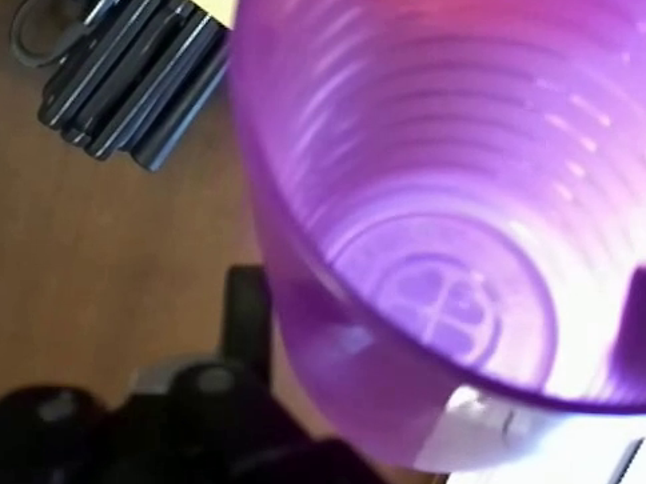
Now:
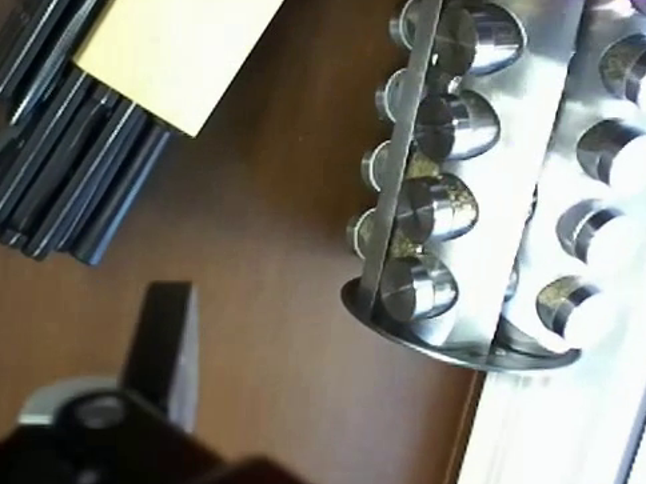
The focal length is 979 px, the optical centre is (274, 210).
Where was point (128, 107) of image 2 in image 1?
[203, 19]
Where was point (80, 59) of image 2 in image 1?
out of view
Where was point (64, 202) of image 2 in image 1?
[130, 106]
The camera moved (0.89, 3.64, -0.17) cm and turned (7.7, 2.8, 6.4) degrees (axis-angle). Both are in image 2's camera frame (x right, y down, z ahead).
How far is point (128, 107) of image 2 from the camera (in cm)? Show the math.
In image 1: (203, 19)
Lens distortion: small
Corrected for the turn = (203, 19) rotated by (-7.7, -2.8, -6.4) degrees = (143, 164)
Shift in y = 164 − 107 = 57 px
Pixels from centre = 164 − 210 = -46 px
Depth = (focal length × move down − pixels from centre × move ahead) / shift = (979 × 3.64 − (-46) × (-0.17)) / 57 = (3563.56 − 7.82) / 57 = 3555.74 / 57 = 62.4 cm
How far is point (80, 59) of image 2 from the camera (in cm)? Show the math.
In image 1: out of view, so can't triangulate
Estimated depth ≈ 61.2 cm
